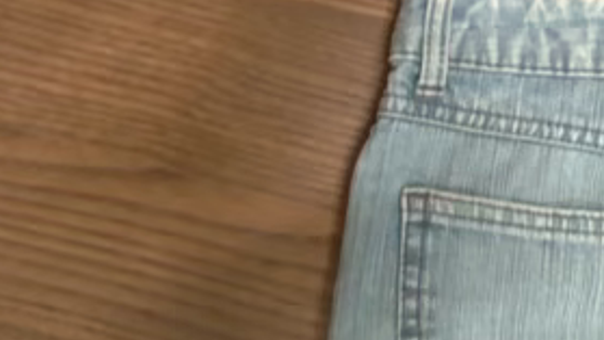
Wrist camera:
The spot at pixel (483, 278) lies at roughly 0.301 metres from the camera.
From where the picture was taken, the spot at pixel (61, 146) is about 0.319 metres away.
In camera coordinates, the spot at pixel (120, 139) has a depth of 0.316 metres.
